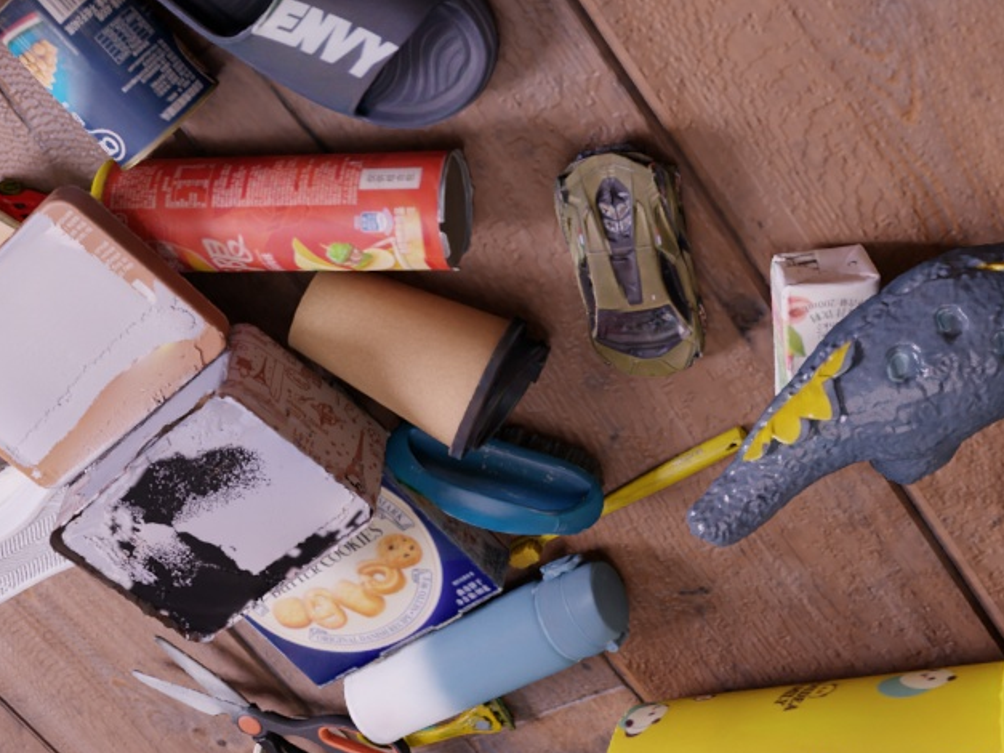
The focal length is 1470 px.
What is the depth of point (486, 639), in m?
0.986
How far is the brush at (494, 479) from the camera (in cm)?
92.8
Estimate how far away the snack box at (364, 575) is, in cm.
101.0
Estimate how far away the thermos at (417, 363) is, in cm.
88.3
